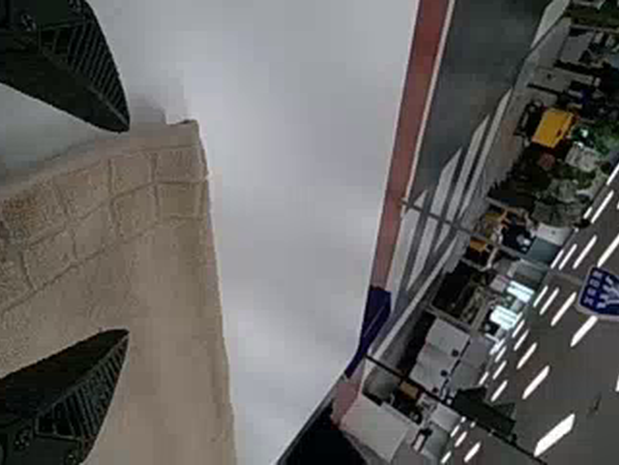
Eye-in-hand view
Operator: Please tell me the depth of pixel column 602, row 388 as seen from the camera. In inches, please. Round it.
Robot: It's about 208 in away.
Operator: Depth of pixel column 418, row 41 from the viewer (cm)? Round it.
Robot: About 259 cm from the camera.
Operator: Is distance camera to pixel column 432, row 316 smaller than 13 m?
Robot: yep
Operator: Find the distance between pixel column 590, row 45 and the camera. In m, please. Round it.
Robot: Maybe 7.46 m.
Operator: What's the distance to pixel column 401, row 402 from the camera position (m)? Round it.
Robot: 8.32 m or so.
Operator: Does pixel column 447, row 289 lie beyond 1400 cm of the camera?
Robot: nope
